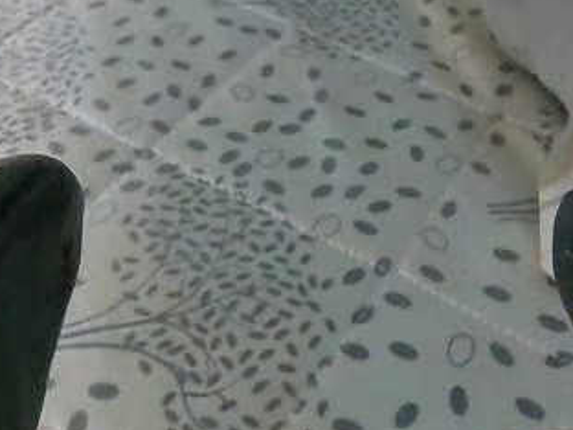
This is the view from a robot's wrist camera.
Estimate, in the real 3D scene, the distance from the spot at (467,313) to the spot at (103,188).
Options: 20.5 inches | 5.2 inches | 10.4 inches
5.2 inches
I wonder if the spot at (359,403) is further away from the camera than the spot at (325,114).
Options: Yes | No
No
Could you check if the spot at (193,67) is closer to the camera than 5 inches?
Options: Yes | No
No
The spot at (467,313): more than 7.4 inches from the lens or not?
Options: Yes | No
Yes
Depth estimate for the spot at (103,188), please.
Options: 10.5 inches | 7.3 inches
10.5 inches
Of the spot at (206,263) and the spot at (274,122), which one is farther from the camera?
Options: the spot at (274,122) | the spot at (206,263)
the spot at (274,122)
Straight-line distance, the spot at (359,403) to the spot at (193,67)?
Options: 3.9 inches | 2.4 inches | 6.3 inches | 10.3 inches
6.3 inches
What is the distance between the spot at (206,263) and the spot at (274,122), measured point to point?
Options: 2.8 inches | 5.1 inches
2.8 inches
